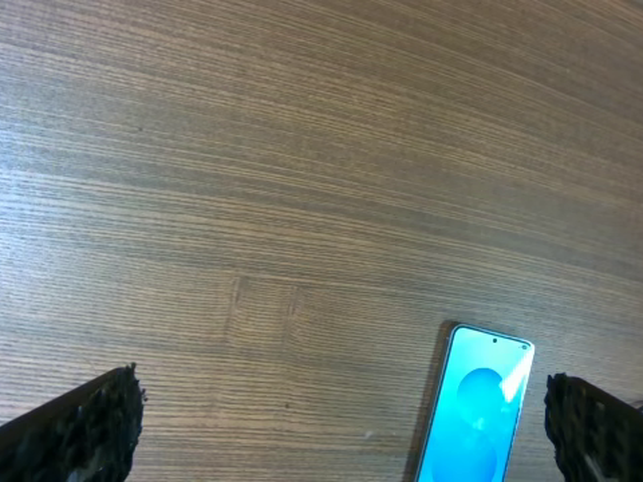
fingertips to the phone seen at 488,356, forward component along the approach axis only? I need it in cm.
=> Looks like 17.4 cm.
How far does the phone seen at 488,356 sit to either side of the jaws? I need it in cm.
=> 9.8 cm to the right to line up with the phone seen at 488,356.
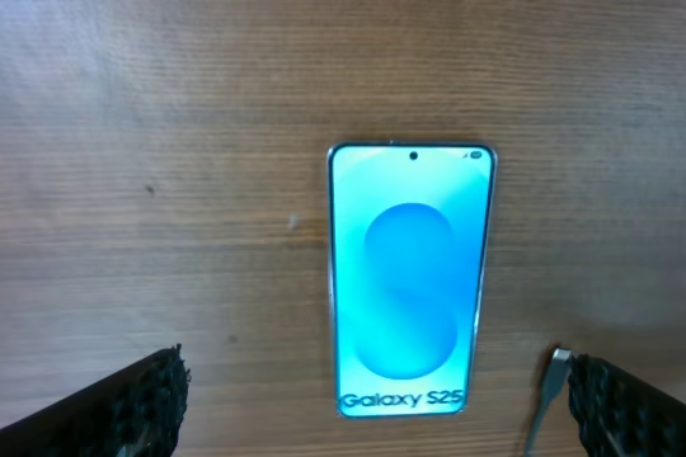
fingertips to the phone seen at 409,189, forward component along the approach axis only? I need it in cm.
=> Looks like 9.6 cm.
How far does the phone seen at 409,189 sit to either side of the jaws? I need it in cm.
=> 1.0 cm to the right to line up with the phone seen at 409,189.
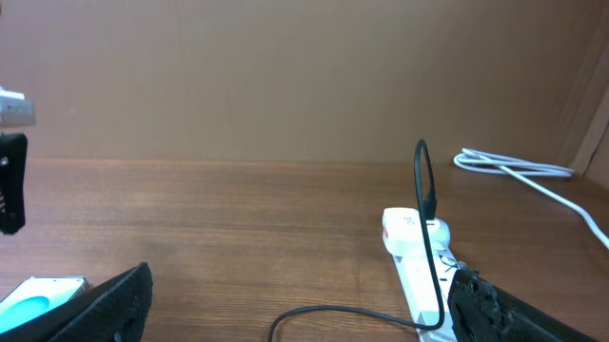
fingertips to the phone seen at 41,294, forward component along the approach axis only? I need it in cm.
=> Looks like 15.9 cm.
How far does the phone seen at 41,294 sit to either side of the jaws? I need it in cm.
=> 26.9 cm to the left to line up with the phone seen at 41,294.
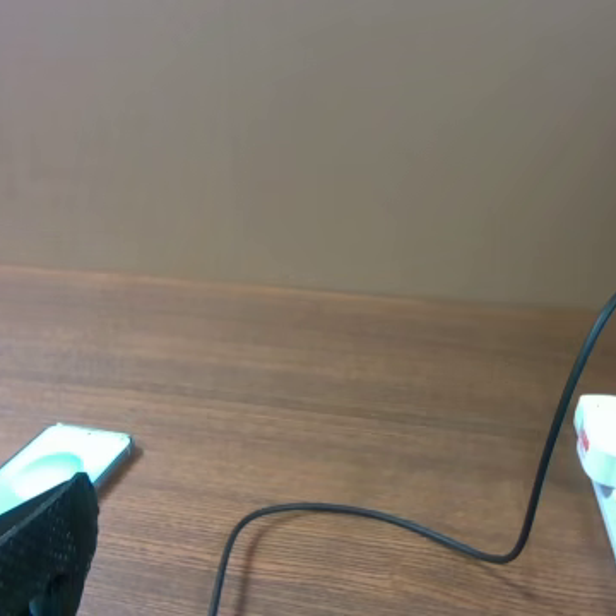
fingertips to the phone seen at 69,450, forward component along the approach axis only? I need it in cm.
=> Looks like 22.5 cm.
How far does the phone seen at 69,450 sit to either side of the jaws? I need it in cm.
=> 20.1 cm to the left to line up with the phone seen at 69,450.
